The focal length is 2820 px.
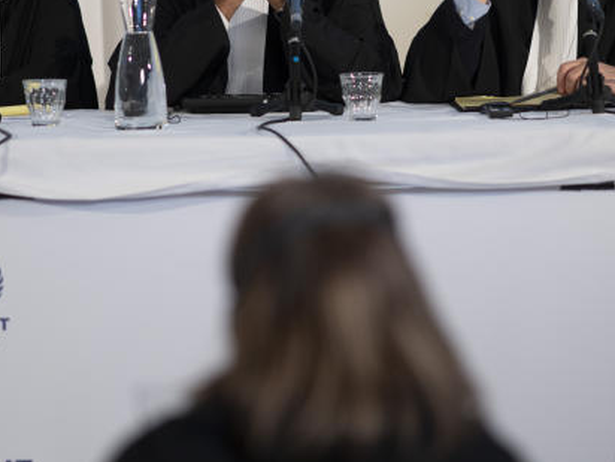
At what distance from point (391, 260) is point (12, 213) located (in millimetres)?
3309

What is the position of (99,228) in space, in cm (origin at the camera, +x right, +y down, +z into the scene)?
(-38, -1, 513)

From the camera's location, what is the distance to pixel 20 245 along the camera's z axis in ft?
16.8

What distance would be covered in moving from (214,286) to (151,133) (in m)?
0.35

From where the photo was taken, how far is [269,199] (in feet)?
6.24

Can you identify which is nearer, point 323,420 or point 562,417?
point 323,420

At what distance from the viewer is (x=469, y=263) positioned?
514 cm

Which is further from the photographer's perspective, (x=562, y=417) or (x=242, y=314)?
(x=562, y=417)

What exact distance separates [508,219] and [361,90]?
65cm

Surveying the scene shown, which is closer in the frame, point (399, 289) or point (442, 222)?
point (399, 289)

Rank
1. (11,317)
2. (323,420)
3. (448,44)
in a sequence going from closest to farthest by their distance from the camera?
1. (323,420)
2. (11,317)
3. (448,44)

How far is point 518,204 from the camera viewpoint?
5.14 m

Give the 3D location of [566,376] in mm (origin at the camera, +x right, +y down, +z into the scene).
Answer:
(471, 263, 5125)

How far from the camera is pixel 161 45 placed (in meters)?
6.67

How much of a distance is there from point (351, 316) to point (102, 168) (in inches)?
130

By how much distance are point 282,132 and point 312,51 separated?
49.2 inches

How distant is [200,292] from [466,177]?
53cm

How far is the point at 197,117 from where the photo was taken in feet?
19.9

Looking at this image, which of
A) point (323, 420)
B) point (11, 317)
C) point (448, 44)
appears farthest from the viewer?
point (448, 44)

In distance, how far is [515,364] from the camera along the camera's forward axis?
5125 mm

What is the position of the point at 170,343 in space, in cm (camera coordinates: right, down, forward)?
(-25, 20, 513)

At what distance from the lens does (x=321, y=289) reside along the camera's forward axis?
184 cm

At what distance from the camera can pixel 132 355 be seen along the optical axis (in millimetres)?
5108
